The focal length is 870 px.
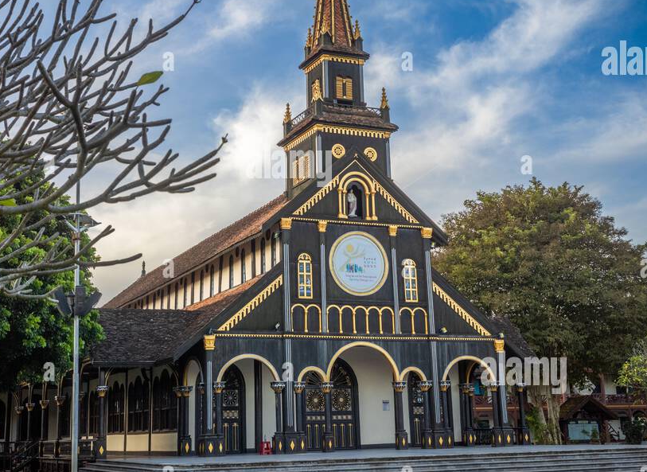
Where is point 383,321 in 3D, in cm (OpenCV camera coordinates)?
(229, 322, 3321)

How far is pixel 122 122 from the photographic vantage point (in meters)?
4.99

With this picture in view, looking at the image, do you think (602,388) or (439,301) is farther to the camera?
(602,388)

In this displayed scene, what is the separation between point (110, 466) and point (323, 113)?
1727 centimetres

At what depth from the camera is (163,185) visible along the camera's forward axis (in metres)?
5.28

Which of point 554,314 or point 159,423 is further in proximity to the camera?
point 554,314

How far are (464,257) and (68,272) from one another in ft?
82.8

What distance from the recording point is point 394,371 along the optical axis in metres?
32.7

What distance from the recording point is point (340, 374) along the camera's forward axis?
33.9m

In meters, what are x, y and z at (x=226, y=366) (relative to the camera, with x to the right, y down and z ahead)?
(-3.35, 4.49, 29.98)

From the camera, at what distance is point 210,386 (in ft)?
96.5

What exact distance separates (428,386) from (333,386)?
11.9ft

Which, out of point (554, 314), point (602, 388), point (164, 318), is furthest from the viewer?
point (602, 388)

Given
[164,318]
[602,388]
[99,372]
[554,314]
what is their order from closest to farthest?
[99,372] < [164,318] < [554,314] < [602,388]

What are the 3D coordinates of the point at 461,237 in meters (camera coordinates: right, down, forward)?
(7.75, 0.07, 49.01)

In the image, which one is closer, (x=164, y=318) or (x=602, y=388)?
(x=164, y=318)

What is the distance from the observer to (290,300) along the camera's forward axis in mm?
31637

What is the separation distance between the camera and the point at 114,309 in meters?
35.2

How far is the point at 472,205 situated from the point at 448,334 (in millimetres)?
17630

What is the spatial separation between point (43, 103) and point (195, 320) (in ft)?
93.3

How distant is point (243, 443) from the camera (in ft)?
104

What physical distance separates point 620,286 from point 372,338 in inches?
733

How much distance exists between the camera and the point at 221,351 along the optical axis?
29.9 meters
